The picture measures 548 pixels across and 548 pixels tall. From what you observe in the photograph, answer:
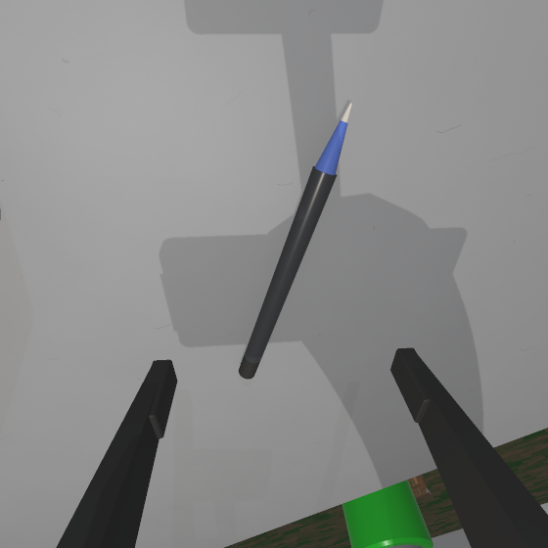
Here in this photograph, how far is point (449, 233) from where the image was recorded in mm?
139

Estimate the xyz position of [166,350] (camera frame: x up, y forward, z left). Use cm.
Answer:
(-4.3, 16.6, 6.0)

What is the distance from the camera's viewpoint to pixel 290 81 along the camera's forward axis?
10.2 cm

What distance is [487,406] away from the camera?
22.0 centimetres

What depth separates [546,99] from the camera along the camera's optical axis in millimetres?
111

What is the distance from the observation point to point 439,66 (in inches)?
4.04

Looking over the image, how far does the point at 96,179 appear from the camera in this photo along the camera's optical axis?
4.52 inches

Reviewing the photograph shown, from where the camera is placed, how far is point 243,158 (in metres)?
0.114

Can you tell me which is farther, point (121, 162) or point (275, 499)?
point (275, 499)

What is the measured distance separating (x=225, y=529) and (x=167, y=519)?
2.56 inches

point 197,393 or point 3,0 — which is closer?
point 3,0

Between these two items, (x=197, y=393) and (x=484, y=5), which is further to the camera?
(x=197, y=393)

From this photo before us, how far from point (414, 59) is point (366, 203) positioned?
0.167ft

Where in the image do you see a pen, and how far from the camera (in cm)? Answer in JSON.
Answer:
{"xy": [295, 247], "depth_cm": 12.6}

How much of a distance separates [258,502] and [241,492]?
0.028 metres

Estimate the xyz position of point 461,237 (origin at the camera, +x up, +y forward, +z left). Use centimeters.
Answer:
(1.7, 14.0, -8.8)

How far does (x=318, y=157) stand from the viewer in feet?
0.381

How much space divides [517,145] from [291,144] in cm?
9.1
